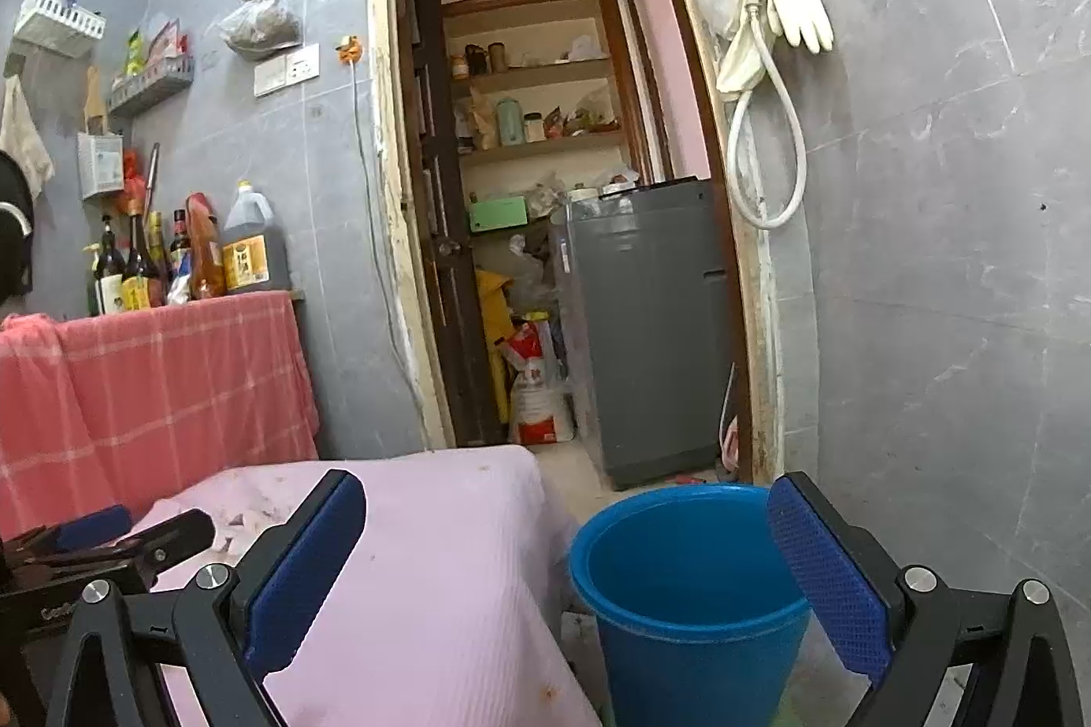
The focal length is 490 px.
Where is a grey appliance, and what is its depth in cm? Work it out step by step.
Position in the image: (641, 275)
Edge pixels: (629, 192), (666, 474)
Span in the image = √((666 - 629)² + (474 - 192)²) = 284 px
Real span ≈ 82.9 cm
Depth = focal length × real span / span in the image = 490 × 82.9 / 284 = 143.0 cm
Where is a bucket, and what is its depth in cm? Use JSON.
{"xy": [689, 587], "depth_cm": 54.4}
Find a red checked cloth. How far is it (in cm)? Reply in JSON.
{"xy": [234, 360], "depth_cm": 63.7}
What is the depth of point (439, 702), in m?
0.195
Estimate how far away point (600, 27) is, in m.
2.050
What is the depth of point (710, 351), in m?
1.349
